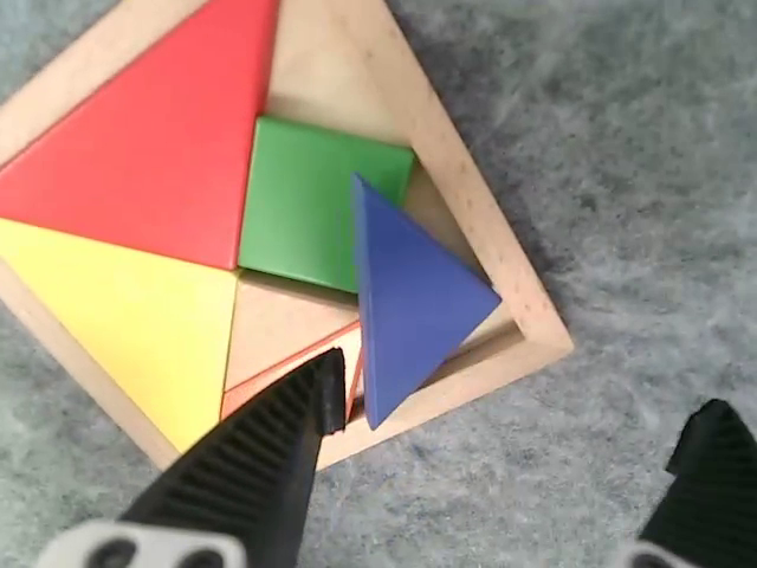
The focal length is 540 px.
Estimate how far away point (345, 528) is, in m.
0.191
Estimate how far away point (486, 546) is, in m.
0.185
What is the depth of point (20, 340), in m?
0.169
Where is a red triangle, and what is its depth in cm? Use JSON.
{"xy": [155, 142], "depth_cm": 12.8}
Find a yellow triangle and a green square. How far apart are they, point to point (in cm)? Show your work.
Yellow triangle: at (131, 333), depth: about 15.2 cm
Green square: at (314, 195), depth: about 12.9 cm
Difference across the image: about 6.4 cm
Depth difference = 15.2 - 12.9 = 2.3 cm
Total distance = sqrt(difference across the image^2 + depth difference^2) = sqrt(6.4^2 + 2.3^2) = 6.8 cm
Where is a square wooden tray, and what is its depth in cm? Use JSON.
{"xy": [473, 226], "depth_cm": 12.8}
